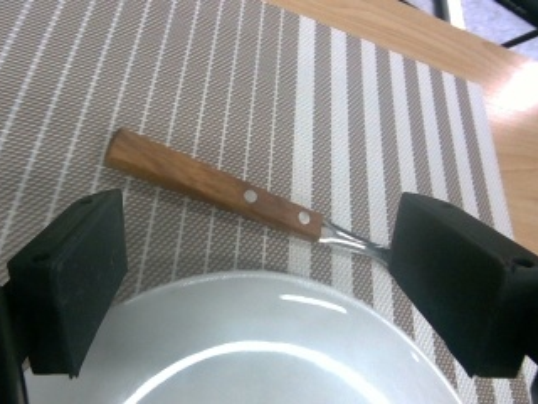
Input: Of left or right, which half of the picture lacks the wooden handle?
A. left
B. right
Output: B
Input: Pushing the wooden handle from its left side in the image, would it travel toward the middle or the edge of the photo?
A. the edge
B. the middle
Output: B
